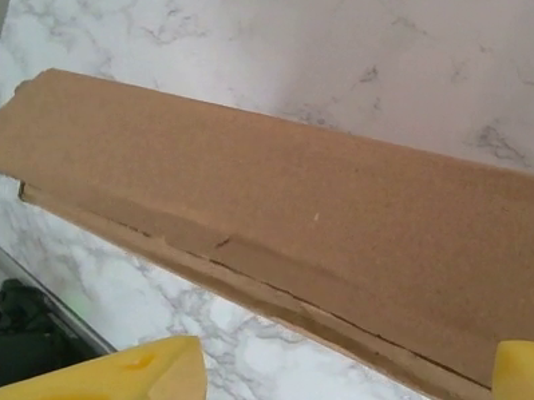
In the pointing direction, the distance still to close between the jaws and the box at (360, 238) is 0.060 metres.
